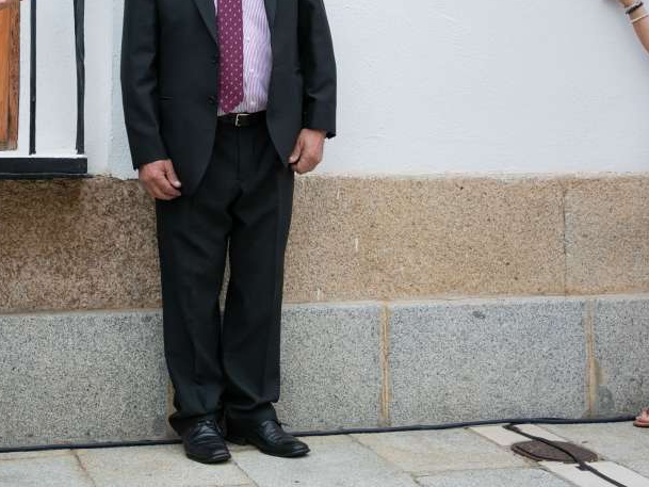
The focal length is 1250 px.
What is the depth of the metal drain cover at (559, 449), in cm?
414.6
